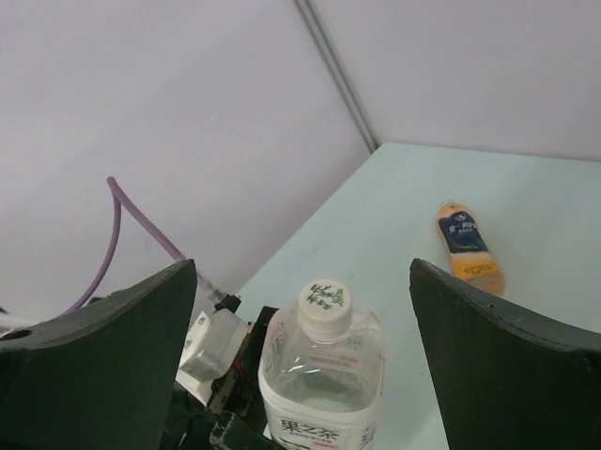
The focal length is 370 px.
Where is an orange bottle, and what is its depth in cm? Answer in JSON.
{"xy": [474, 266], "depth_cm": 52.4}
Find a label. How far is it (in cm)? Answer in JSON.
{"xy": [460, 229], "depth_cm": 59.2}
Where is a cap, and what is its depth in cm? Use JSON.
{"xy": [324, 309], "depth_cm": 19.8}
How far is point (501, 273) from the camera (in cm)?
51.3
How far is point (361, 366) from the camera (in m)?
0.22
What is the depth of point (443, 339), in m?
0.11
